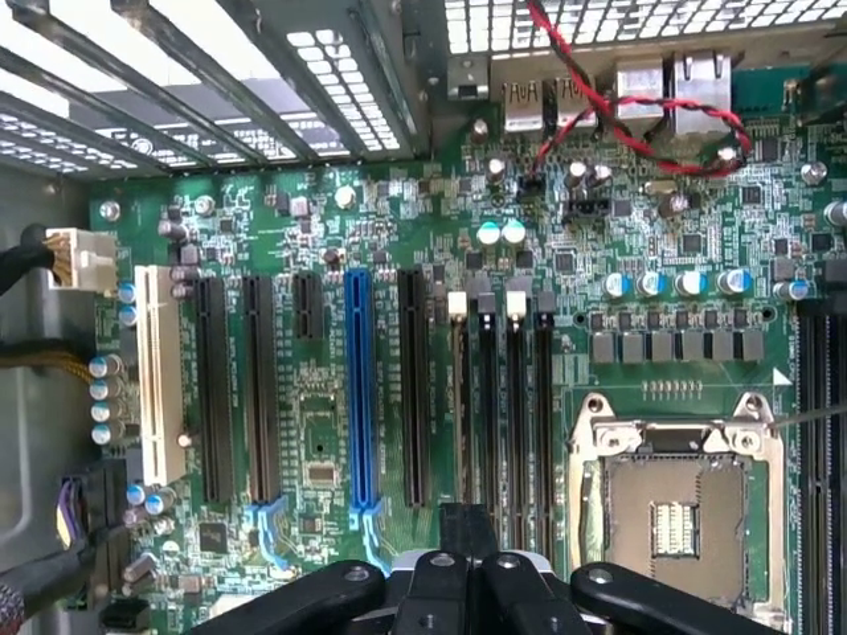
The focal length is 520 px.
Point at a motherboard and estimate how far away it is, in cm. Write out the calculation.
Position in the image: (346, 349)
Opposite edges: (100, 353), (800, 350)
Apparent span = √((800 - 100)² + (353 - 350)²) = 700 px
Physical span ≈ 27.4 cm
Depth = focal length · physical span / apparent span = 520 · 27.4 / 700 = 20.4 cm
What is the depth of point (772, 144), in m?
0.185
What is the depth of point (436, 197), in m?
0.200
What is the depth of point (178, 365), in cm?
21.0
